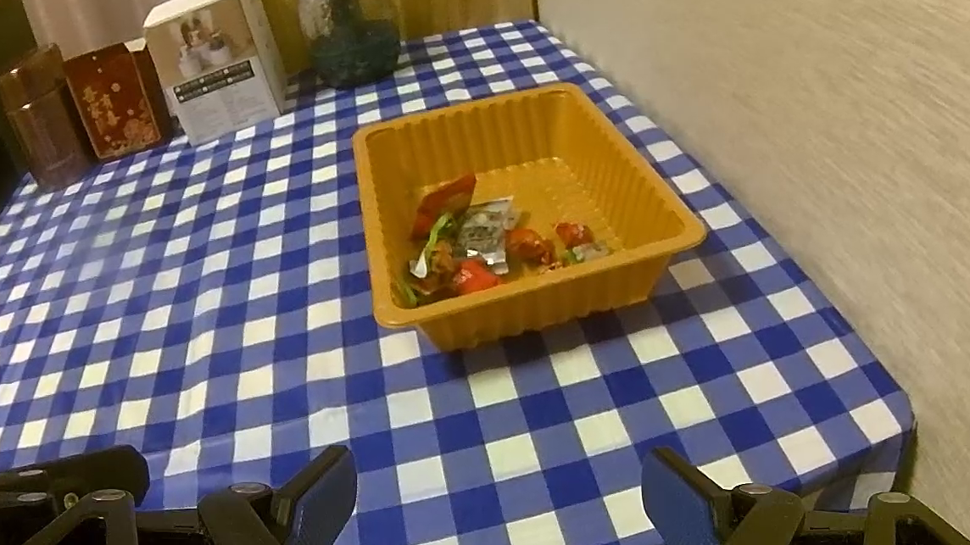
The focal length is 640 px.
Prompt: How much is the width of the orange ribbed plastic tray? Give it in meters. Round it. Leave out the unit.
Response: 0.21

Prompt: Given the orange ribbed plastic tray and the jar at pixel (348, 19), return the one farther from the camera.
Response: jar

